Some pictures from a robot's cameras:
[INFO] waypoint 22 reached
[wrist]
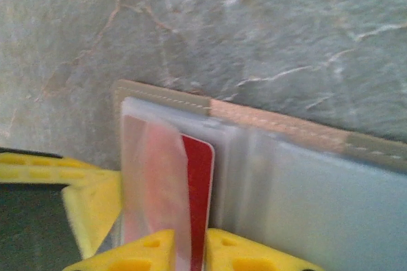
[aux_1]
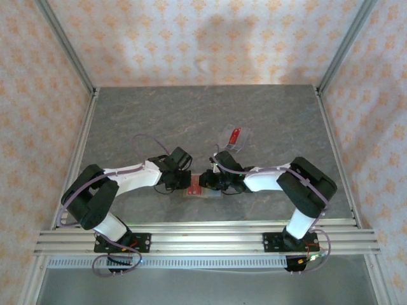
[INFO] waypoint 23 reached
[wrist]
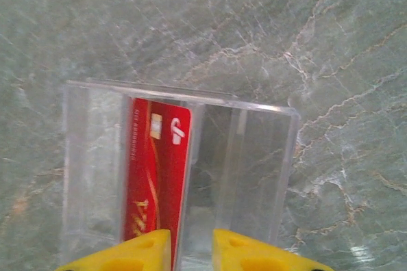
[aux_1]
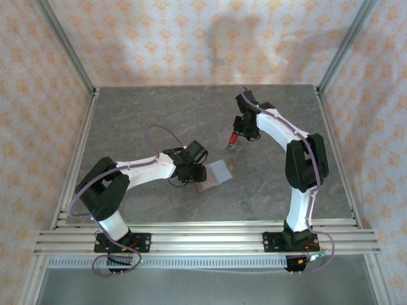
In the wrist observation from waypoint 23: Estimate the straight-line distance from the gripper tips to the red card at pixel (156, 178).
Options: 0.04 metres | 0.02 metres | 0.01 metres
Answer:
0.04 metres
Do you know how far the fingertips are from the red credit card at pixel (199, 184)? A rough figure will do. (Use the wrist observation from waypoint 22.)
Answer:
0.02 metres
